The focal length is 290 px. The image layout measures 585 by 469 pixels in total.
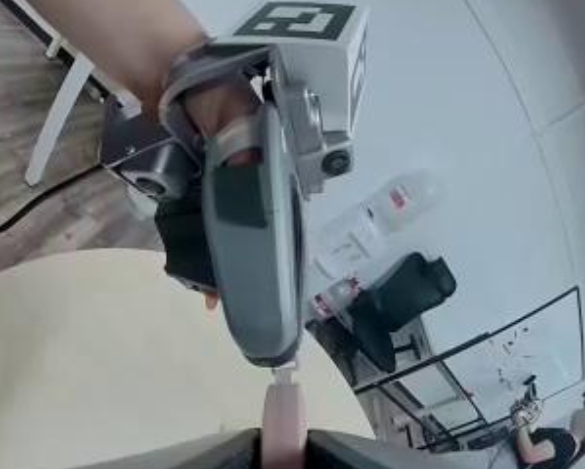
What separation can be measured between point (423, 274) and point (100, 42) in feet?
7.50

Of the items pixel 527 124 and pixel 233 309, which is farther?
pixel 527 124

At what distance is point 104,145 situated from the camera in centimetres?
15.8

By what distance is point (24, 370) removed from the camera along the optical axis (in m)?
0.23

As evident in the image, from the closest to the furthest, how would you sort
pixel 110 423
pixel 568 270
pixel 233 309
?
pixel 233 309
pixel 110 423
pixel 568 270

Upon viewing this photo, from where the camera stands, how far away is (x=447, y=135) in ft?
5.75

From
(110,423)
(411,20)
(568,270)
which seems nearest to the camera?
(110,423)

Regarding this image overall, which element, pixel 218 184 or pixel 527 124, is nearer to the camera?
pixel 218 184

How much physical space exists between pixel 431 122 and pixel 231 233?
198.1 centimetres

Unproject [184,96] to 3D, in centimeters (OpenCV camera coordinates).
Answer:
(-5.4, -7.1, 14.3)

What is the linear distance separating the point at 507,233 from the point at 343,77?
7.984ft

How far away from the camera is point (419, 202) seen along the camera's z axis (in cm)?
174.1

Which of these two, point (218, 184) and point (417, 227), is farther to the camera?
point (417, 227)

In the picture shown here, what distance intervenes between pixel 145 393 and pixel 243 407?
0.569ft

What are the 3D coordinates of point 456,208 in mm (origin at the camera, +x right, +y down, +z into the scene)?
(1148, -213, 1942)

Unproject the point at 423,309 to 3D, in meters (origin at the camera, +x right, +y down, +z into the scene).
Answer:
(1.056, 0.581, 2.195)

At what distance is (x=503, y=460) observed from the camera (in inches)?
45.29

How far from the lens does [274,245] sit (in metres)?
0.11

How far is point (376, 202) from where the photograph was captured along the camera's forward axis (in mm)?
1892

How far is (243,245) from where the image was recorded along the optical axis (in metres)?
0.11

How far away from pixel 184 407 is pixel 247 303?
0.35 m

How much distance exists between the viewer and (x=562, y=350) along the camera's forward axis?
1425 millimetres

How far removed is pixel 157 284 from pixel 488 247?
2339mm
